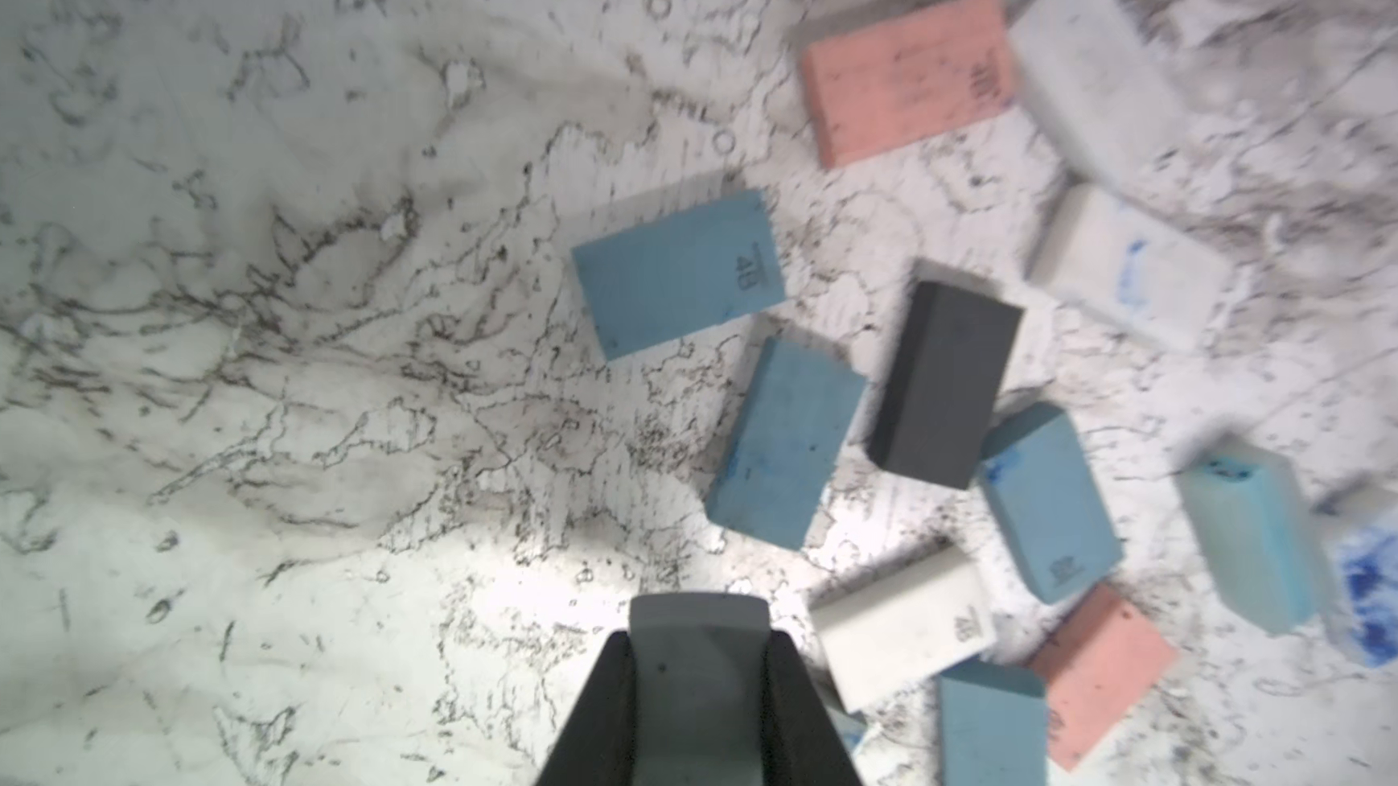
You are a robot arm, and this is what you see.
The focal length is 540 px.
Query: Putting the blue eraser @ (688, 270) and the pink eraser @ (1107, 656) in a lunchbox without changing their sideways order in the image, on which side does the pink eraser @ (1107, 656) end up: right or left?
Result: Right
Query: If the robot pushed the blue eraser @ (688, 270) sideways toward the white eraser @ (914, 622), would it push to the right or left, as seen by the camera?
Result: Right
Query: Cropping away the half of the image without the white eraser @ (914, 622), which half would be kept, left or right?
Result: Right
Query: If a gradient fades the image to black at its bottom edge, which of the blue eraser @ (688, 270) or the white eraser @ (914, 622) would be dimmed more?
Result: The white eraser
